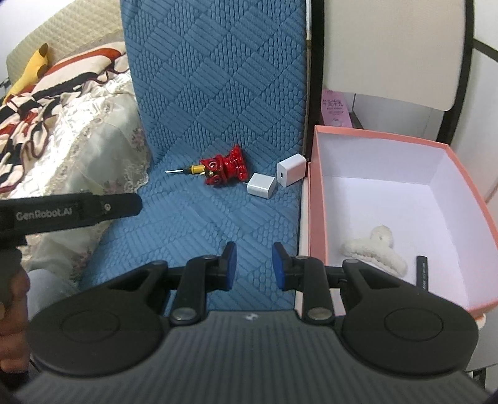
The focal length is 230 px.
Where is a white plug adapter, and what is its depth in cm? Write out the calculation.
Position in the image: (291, 170)
Edges: (276, 177), (306, 163)
Size in pixels = sqrt((306 - 276)**2 + (177 - 163)**2) = 33 px
Real size ~ 6.4 cm
Depth = focal length * real size / size in pixels = 230 * 6.4 / 33 = 44.6 cm
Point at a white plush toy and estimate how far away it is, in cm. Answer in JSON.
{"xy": [374, 250], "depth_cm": 30.6}
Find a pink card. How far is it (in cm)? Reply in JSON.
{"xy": [334, 112], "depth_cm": 104.5}
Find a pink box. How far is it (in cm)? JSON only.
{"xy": [367, 178], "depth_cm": 42.2}
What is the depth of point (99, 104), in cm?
46.5
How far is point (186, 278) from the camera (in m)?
0.077
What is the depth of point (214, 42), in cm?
32.6
